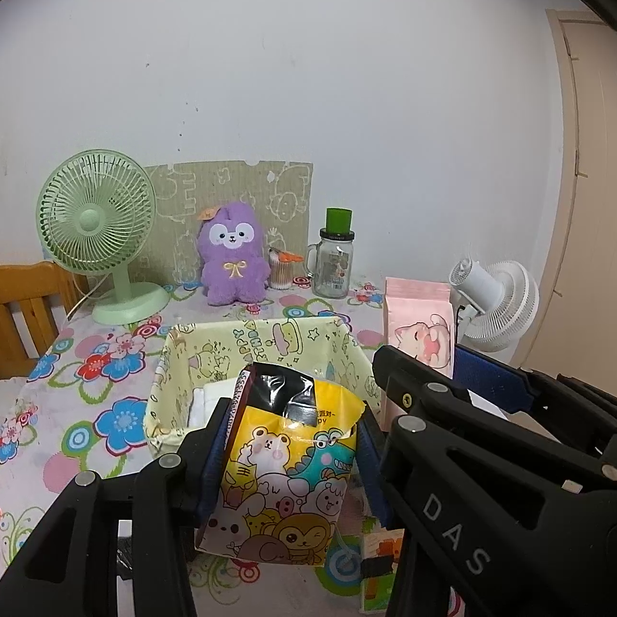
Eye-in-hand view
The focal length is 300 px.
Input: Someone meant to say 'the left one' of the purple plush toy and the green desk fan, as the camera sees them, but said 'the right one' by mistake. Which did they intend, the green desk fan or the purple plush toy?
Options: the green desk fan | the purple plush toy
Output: the green desk fan
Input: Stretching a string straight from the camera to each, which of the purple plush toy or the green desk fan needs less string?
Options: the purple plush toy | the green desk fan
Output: the green desk fan
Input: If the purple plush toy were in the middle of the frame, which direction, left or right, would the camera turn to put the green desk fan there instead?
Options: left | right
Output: left
